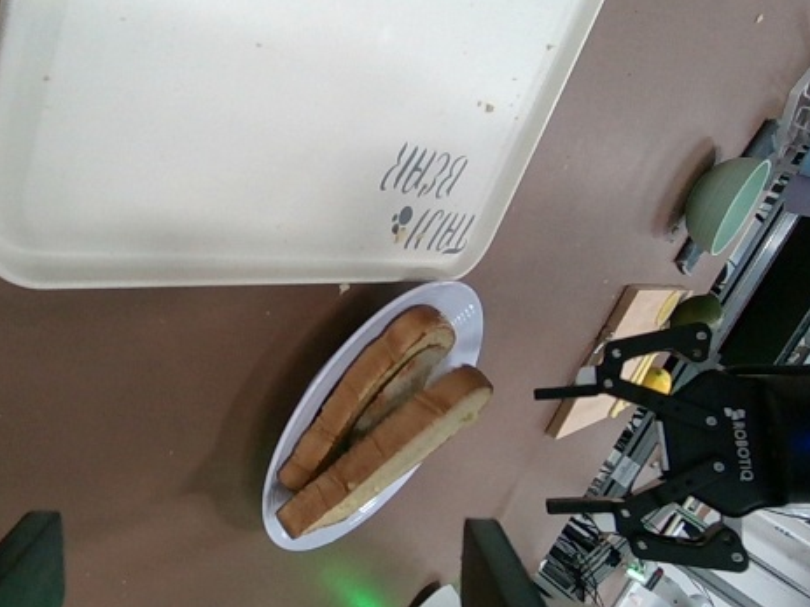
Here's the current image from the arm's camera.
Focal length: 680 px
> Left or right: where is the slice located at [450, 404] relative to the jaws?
Right, I think.
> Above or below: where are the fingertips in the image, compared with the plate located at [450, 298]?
The fingertips appear below the plate located at [450, 298] in the image.
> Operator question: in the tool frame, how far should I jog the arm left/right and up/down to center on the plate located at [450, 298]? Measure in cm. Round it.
Aligning the claw with the plate located at [450, 298] in the gripper frame takes 11cm to the right and 4cm up.
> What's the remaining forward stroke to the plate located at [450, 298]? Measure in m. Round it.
About 0.29m along the axis.
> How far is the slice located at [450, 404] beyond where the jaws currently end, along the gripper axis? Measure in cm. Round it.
It's 21cm.
